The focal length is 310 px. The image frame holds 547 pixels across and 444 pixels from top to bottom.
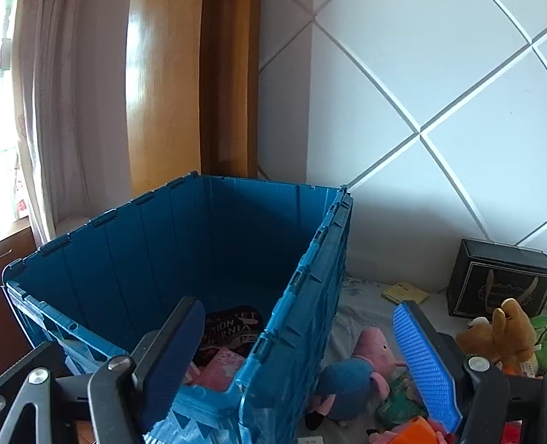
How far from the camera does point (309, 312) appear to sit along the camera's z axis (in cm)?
31.0

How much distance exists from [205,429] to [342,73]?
794 millimetres

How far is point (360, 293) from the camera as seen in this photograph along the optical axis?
80.6 centimetres

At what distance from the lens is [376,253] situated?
849mm

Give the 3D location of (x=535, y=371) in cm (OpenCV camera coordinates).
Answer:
(50.0, 29.4, 37.1)

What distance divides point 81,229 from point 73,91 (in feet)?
3.710

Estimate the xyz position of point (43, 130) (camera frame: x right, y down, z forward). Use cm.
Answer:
(-97.6, -38.0, 97.3)

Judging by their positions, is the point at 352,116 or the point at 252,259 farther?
the point at 252,259

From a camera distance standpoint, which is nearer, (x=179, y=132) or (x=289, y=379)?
(x=289, y=379)

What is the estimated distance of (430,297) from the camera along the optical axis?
0.765 metres

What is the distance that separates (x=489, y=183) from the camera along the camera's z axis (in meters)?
0.649

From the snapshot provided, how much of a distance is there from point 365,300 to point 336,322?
0.130 m

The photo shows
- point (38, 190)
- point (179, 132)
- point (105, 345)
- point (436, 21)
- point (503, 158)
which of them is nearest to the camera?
point (105, 345)

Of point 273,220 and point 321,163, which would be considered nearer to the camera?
point 273,220

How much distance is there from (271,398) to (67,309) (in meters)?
0.404

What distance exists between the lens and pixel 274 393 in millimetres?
215

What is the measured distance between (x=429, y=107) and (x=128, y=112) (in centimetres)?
87.8

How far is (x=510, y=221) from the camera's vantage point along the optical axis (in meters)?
0.650

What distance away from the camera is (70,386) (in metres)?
0.066

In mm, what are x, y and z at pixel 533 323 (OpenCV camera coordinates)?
(639, 256, 520)

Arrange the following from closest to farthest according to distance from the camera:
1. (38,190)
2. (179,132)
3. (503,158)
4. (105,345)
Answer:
(105,345), (503,158), (179,132), (38,190)

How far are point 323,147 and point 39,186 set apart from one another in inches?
43.33

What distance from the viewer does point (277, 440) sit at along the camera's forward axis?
0.266 metres
